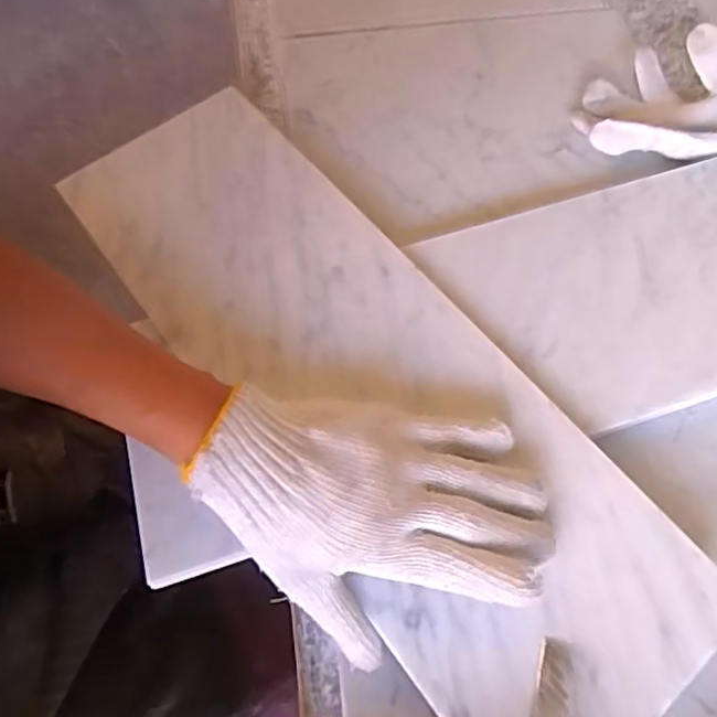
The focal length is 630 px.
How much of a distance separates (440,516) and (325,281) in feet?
0.531

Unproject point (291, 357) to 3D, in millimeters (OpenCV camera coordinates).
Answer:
(-41, -2, 380)

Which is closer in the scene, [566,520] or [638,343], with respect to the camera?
[566,520]

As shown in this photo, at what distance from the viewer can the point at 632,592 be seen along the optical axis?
1.100 ft

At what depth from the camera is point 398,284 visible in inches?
15.56

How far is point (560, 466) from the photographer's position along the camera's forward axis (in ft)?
1.159

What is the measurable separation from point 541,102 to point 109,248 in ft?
1.136

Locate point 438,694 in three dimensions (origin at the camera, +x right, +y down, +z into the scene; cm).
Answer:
(3.7, 15.4, 32.0)

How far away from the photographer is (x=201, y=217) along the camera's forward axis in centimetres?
42.8

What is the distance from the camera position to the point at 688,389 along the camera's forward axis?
38.2 cm

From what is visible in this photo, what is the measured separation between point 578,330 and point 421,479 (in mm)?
148

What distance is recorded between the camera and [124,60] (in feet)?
5.386

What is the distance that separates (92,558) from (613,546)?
0.327 metres

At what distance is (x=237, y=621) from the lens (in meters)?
0.577

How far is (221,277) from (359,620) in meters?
0.215

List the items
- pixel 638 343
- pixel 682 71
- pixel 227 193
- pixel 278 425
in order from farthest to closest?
pixel 682 71
pixel 227 193
pixel 638 343
pixel 278 425

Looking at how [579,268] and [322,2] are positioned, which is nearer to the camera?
[579,268]

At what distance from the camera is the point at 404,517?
30.9cm

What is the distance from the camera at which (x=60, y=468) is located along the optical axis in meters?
0.485

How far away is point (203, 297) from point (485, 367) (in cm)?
18.2

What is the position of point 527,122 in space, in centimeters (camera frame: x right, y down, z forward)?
(13.4, -18.8, 48.2)

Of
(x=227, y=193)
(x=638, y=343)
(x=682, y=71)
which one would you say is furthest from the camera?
(x=682, y=71)

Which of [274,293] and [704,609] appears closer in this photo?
[704,609]
